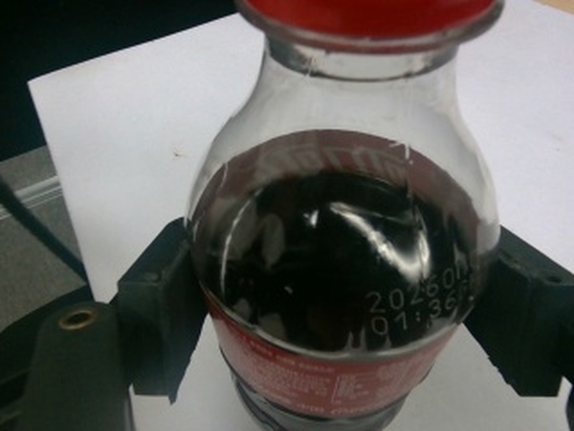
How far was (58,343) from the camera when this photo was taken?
2.40 inches

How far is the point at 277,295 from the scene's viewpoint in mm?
66

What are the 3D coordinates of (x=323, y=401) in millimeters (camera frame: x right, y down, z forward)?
(7, 37, 77)

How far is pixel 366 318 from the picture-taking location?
6.4 cm

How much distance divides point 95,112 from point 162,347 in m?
0.33

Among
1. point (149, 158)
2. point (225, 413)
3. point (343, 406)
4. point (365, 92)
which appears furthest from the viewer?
point (149, 158)

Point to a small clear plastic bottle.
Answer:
(345, 234)

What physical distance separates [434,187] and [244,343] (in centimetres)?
4.4

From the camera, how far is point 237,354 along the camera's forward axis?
7.9 cm

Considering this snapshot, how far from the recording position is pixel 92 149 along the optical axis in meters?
0.31

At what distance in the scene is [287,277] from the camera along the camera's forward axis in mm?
65

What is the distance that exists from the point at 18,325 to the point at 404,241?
37.3 centimetres

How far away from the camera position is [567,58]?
1.088ft

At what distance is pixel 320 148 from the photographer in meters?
0.06

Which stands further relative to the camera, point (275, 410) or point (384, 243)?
point (275, 410)

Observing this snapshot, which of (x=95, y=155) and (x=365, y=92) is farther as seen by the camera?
(x=95, y=155)

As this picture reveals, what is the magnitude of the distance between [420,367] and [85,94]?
0.38 m

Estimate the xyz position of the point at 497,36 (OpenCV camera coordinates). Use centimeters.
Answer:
(20.2, -17.1, 36.6)
